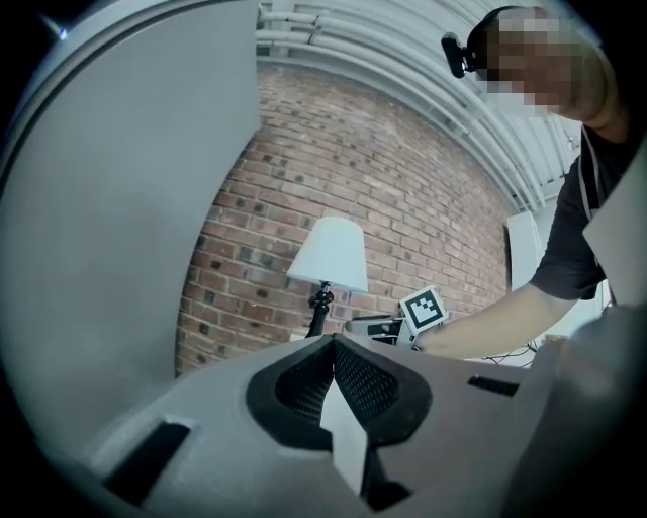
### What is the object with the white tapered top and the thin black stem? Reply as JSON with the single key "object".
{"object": "lamp"}

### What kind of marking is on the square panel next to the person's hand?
A black-and-white blocky square marker

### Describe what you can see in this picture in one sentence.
Beyond my gripper, a lamp with a white shade stands in front of a brick wall, while a person in a dark short-sleeved top reaches in from the right beside a device with a black-and-white square marker.

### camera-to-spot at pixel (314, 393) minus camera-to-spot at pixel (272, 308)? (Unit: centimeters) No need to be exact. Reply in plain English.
Roughly -41 cm.

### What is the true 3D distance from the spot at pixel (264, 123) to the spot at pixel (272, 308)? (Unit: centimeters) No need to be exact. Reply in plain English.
roughly 84 cm

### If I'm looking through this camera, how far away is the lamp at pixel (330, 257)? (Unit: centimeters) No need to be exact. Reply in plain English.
I'd estimate 33 cm.

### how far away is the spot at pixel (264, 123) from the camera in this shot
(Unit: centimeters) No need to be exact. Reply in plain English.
Approximately 57 cm.

